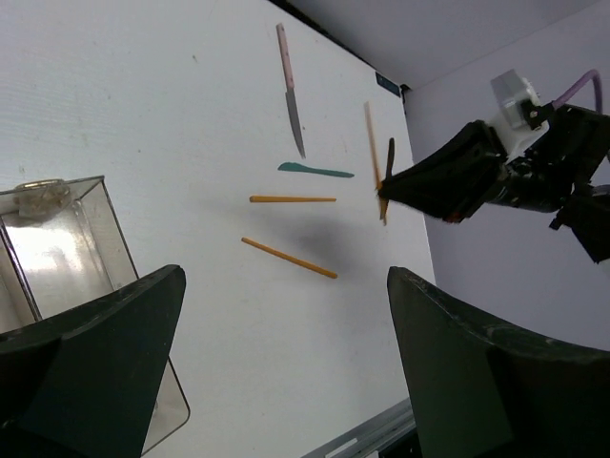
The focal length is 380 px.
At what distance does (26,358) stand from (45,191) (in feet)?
0.881

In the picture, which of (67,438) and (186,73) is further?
(186,73)

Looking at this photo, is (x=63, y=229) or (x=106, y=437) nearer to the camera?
(x=106, y=437)

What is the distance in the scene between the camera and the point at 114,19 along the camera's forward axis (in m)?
0.418

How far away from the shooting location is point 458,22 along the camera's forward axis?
757 mm

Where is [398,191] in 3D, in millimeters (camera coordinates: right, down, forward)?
(112, -46, 414)

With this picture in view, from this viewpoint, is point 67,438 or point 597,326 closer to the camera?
point 67,438

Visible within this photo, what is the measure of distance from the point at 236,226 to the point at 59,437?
412mm

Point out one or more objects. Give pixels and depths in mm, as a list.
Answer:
- pink-handled knife [289, 91]: 612 mm

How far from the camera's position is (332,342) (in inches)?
22.40

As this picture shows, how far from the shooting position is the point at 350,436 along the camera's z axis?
55.7 cm

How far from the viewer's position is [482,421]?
74 mm

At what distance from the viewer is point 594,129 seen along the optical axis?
0.366m

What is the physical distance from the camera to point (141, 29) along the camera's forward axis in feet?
1.444

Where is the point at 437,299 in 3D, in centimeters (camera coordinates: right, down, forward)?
(3.9, 1.9, 10.5)

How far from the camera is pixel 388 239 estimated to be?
29.37 inches

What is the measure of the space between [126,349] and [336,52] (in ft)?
2.516

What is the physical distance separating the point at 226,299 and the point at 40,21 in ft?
1.125
